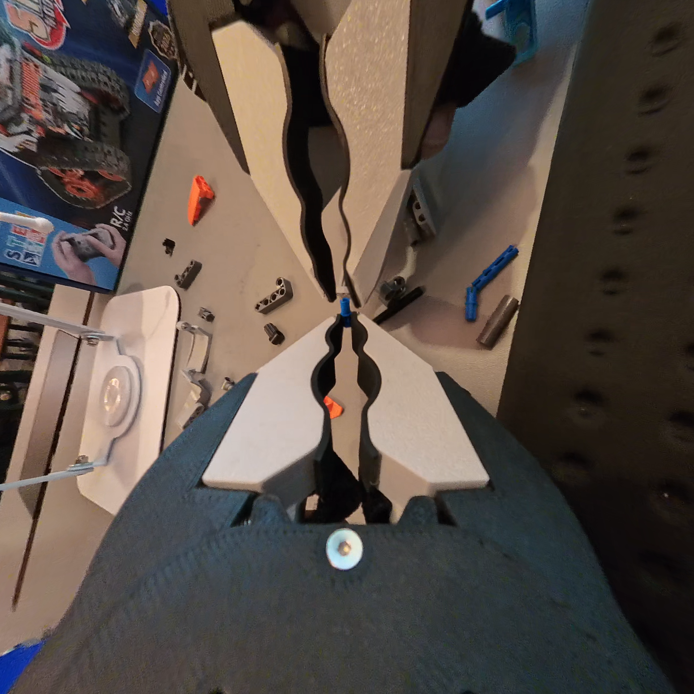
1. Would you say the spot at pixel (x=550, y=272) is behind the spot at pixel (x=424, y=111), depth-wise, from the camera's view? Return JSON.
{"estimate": true}
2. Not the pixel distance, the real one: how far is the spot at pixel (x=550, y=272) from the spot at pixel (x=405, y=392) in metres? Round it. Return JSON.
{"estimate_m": 0.08}
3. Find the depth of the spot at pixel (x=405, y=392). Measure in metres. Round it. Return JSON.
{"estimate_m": 0.09}
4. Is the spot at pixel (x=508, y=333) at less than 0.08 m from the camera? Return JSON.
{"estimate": false}
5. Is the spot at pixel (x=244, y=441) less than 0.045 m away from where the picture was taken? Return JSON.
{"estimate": false}
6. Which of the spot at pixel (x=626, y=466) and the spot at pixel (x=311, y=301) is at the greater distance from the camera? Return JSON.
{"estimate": "spot at pixel (x=311, y=301)"}
